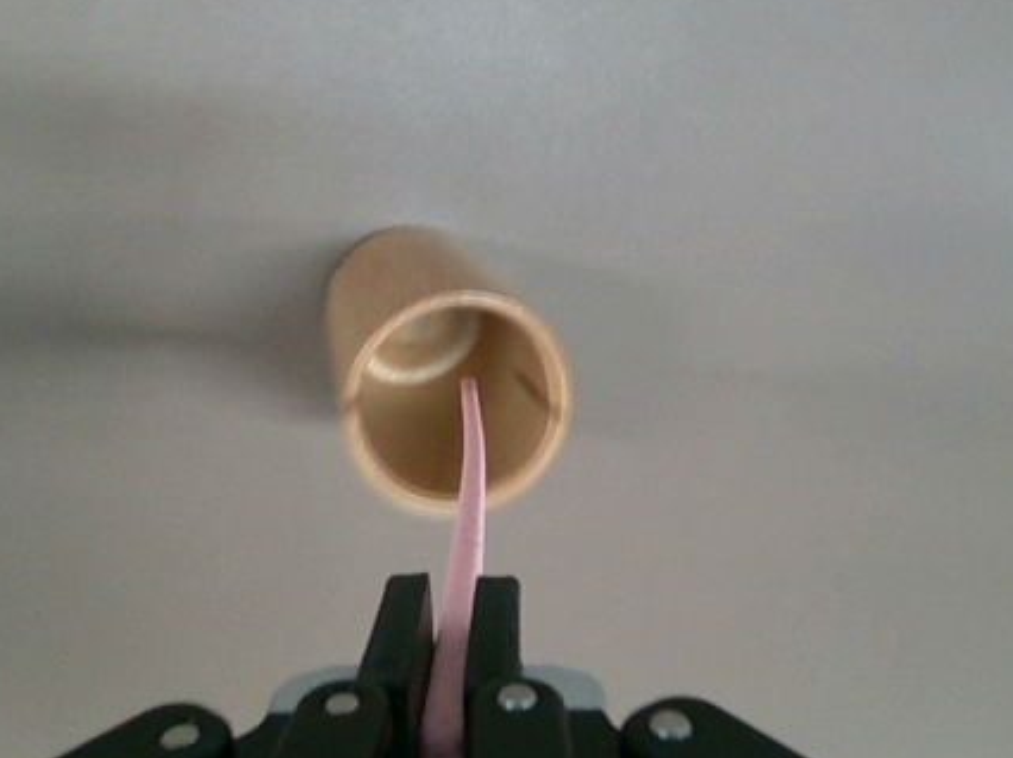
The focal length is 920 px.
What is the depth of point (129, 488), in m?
0.414
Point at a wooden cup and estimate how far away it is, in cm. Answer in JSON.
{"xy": [407, 357], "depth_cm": 41.9}
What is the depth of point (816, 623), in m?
0.520
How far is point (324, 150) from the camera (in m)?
0.397
